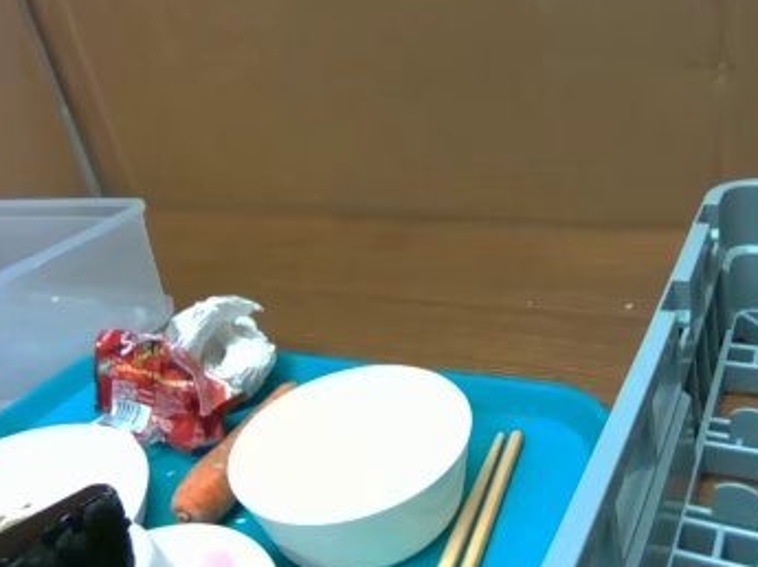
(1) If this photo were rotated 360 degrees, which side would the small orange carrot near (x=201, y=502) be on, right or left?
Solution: left
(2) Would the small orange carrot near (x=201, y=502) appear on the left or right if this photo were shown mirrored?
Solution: right
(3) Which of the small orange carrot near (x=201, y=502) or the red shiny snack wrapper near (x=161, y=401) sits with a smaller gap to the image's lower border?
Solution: the small orange carrot
